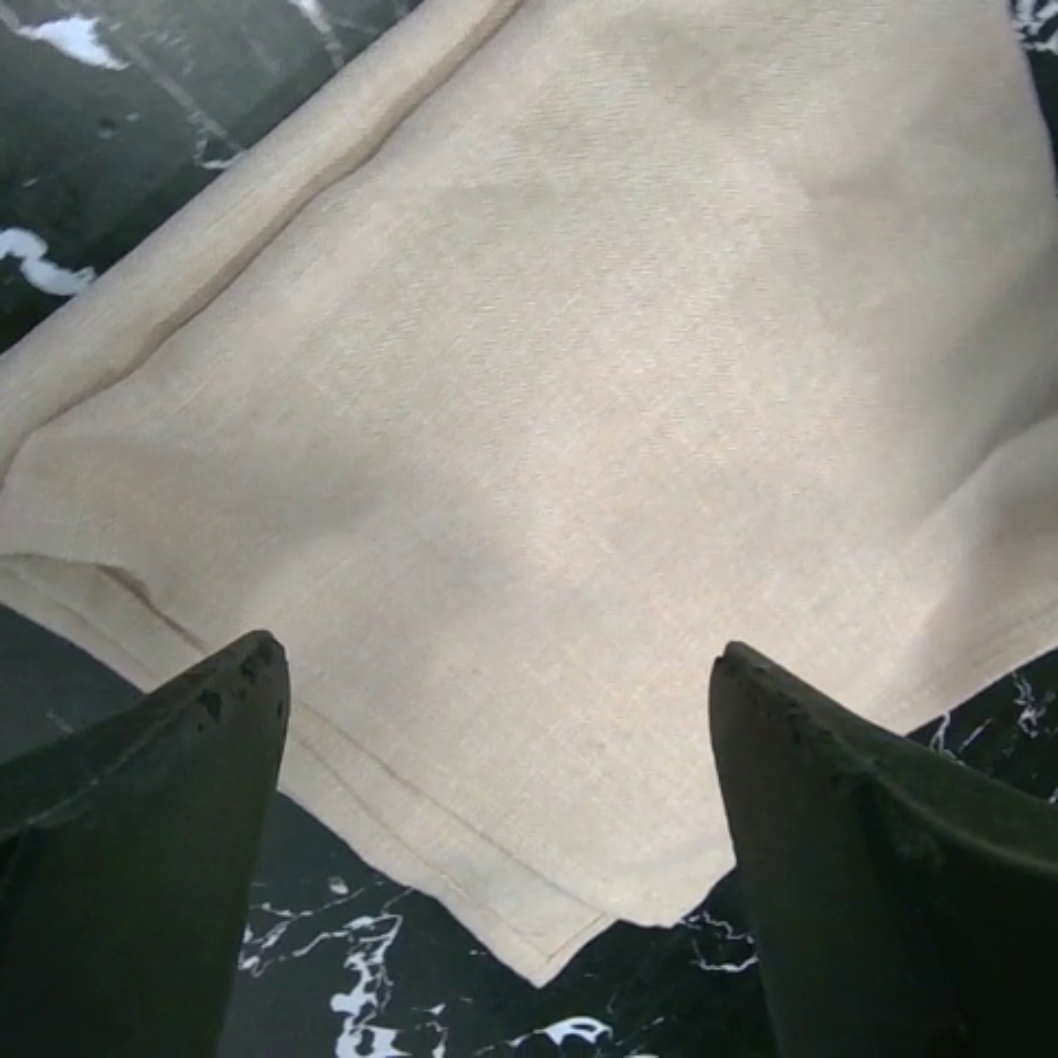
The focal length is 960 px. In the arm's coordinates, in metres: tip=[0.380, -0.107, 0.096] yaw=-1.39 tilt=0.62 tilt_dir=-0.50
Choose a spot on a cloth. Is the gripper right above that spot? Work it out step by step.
Cloth: at (607, 369)
Going straight down, the gripper lands at: (360, 496)
Error right in the image: about 0.062 m
Error up in the image: about 0.022 m
Image right, in the arm's axes = (cos(yaw), sin(yaw)) = (cos(-1.39), sin(-1.39)) = (0.180, -0.984)
Image up, in the arm's axes = (-sin(yaw), cos(yaw)) = (0.984, 0.180)
Move = error right * image right + error up * image up = 0.062 * (0.180, -0.984) + 0.022 * (0.984, 0.180) = (0.033, -0.057) m
New position = tip + move = (0.380, -0.107) + (0.033, -0.057) = (0.413, -0.164) m
Distance to move = sqrt(0.033^2 + (-0.057)^2) = 0.066 m
Lined up (within 0.02 m)? 0.066 >= 0.02, so no
